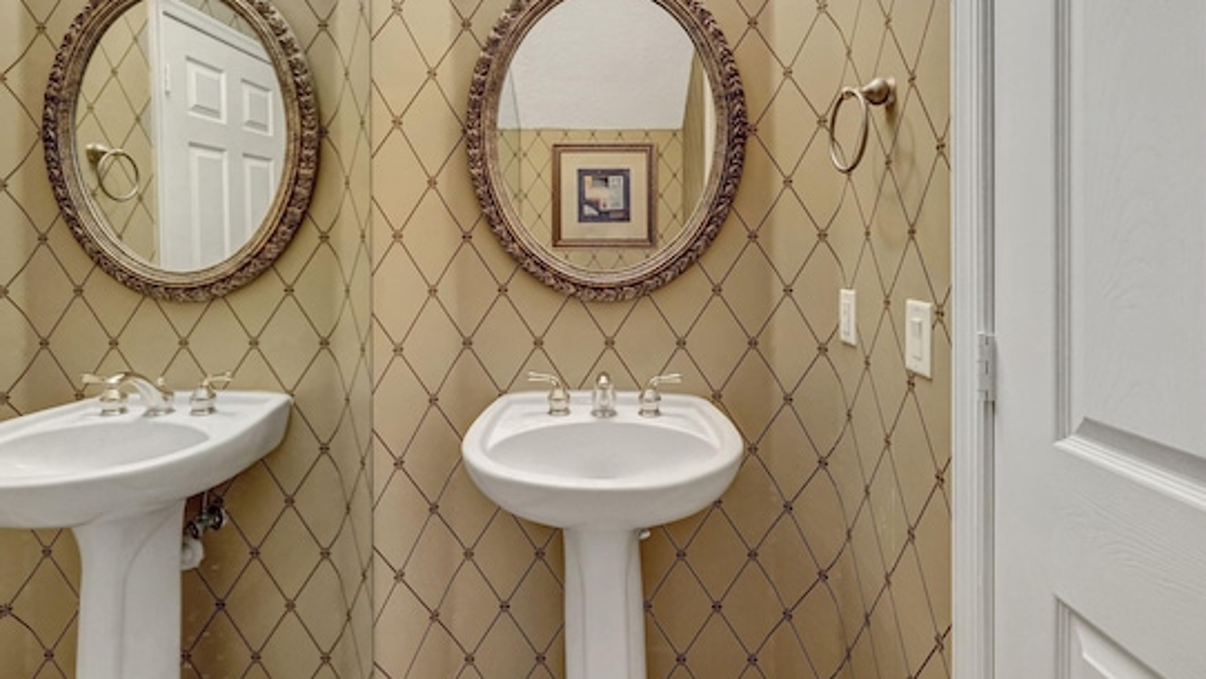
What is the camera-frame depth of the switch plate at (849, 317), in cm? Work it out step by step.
Edges: (848, 288), (848, 345)
Real size across the line of sight ≈ 12.3 cm
Apparent size = 345 - 288 = 57 px
Focal length ≈ 710 px
Distance from the camera = focal length * real size / apparent size = 710 * 12.3 / 57 = 153.2 cm
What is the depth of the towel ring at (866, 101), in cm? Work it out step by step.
Edges: (893, 78), (837, 171)
Real size across the line of sight ≈ 19.9 cm
Apparent size = sqrt((893 - 837)^2 + (171 - 78)^2) = 109 px
Distance from the camera = focal length * real size / apparent size = 710 * 19.9 / 109 = 129.6 cm
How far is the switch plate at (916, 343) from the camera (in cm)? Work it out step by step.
Edges: (919, 300), (918, 375)
Real size across the line of sight ≈ 12.7 cm
Apparent size = sqrt((919 - 918)^2 + (375 - 300)^2) = 75 px
Distance from the camera = focal length * real size / apparent size = 710 * 12.7 / 75 = 120.2 cm
